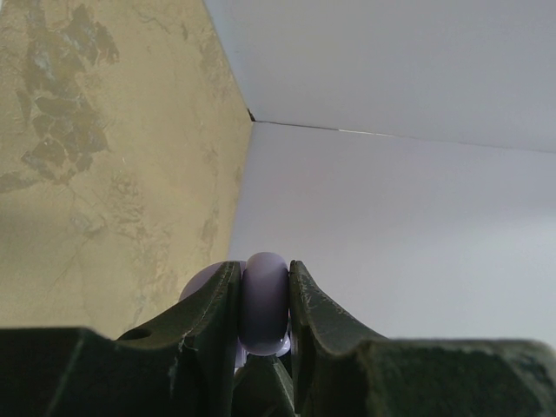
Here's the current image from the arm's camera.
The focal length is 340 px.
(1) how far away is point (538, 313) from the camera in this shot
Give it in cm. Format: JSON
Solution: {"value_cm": 73.3}
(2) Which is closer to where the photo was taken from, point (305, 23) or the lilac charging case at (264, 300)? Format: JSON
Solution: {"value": "lilac charging case at (264, 300)"}
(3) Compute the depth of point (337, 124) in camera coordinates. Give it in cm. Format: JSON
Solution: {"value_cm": 83.7}
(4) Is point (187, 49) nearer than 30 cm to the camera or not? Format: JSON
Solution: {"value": false}
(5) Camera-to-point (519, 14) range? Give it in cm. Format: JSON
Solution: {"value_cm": 45.6}
